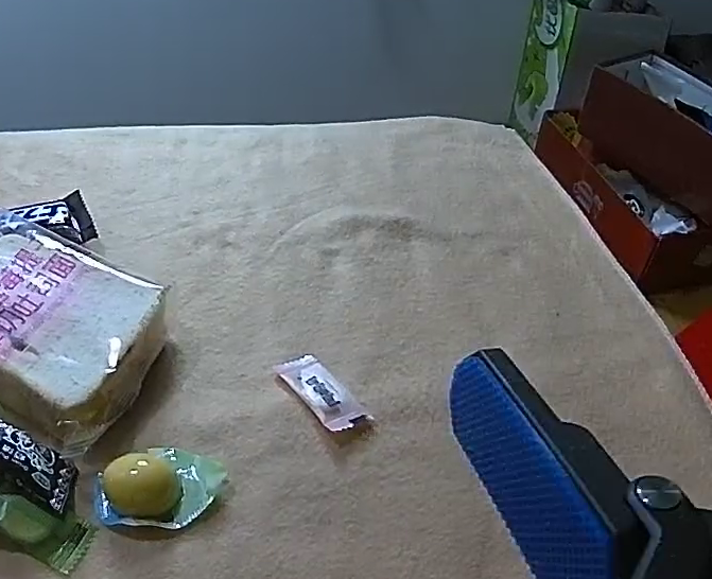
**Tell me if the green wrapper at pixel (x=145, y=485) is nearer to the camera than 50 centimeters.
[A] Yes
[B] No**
A

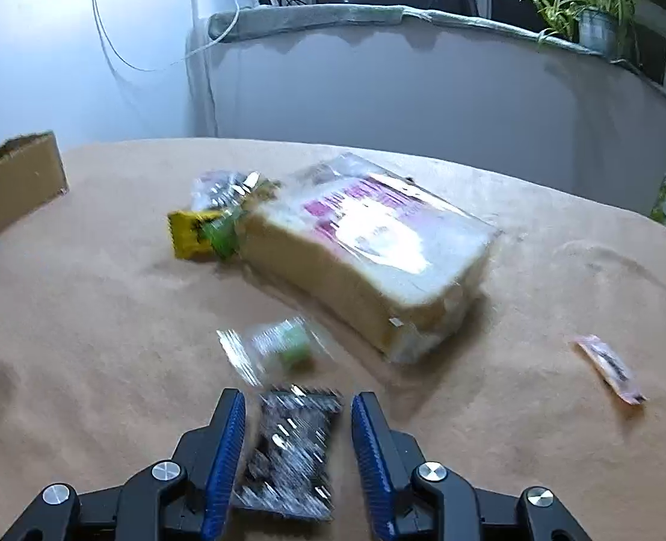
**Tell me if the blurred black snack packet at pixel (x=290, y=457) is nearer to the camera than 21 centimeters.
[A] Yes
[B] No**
A

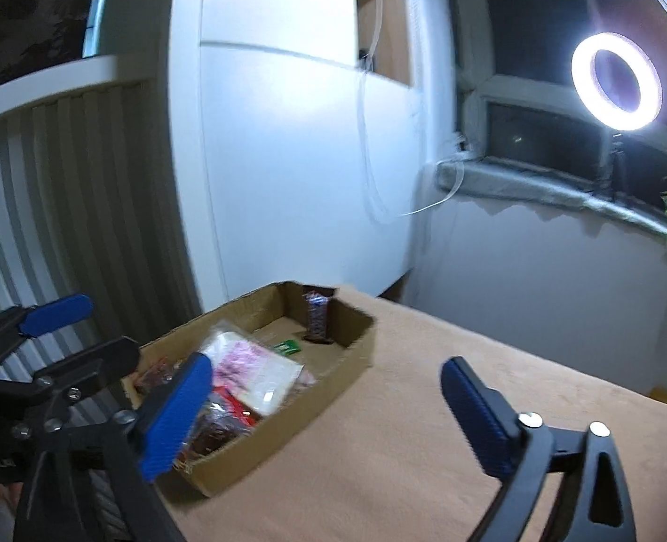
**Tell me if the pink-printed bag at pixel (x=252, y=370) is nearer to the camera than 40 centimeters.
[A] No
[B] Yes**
B

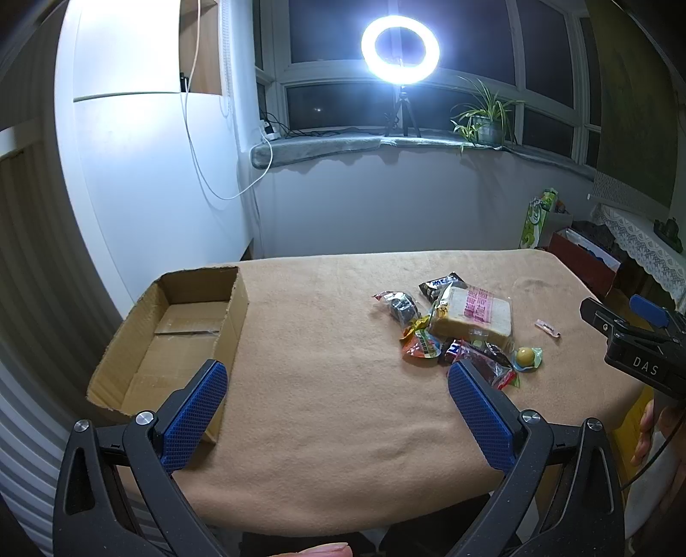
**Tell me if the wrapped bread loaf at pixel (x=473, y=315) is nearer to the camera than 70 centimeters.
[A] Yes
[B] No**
A

